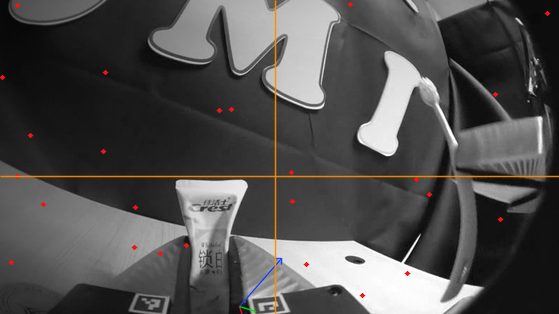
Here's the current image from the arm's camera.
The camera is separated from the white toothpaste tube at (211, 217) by 0.122 m.
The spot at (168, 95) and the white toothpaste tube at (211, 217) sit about 0.300 m from each other.
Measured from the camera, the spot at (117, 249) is 0.240 m away.
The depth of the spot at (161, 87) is 0.321 m.
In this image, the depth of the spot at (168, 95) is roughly 0.331 m.
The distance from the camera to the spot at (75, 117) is 0.270 m.
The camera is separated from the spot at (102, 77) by 0.267 m.
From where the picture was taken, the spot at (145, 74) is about 0.300 m away.
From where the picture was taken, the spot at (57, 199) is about 0.265 m away.
